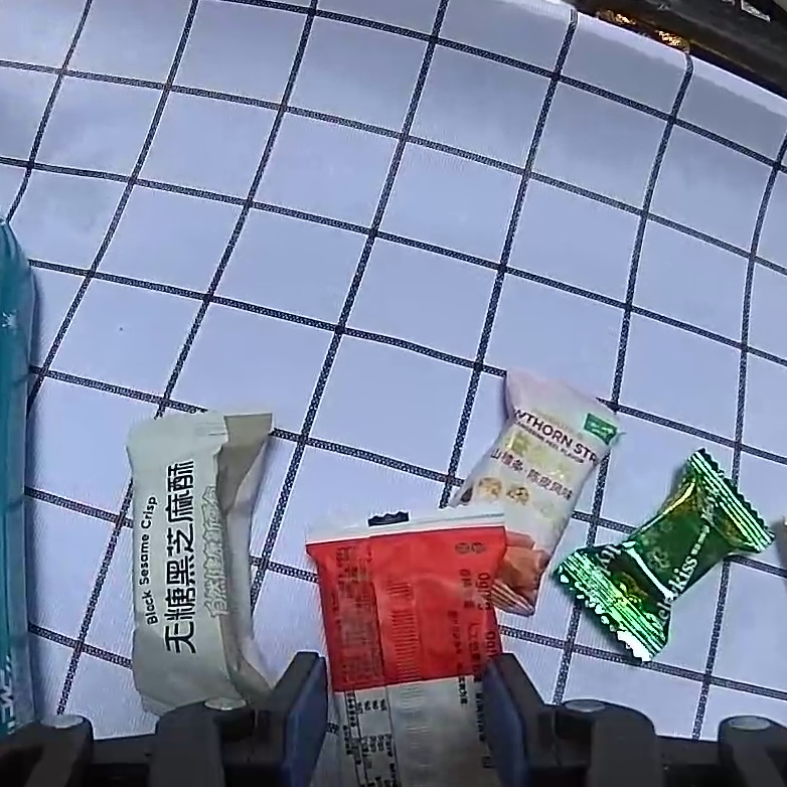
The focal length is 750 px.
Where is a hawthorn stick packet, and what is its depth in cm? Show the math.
Pixel: (543, 485)
Endpoints: (474, 466), (571, 515)
Apparent span = √((571 − 474)² + (515 − 466)²) = 109 px
True span ≈ 2.8 cm
Depth = focal length × true span / apparent span = 750 × 2.8 / 109 = 19.3 cm
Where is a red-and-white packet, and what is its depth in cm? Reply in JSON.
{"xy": [408, 646], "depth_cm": 17.3}
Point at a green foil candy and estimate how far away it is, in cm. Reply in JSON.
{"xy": [664, 561], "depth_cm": 18.3}
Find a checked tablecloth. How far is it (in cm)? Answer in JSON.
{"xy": [503, 173], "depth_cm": 22.5}
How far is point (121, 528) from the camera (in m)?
0.192
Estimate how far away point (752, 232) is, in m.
0.229
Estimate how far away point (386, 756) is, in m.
0.171
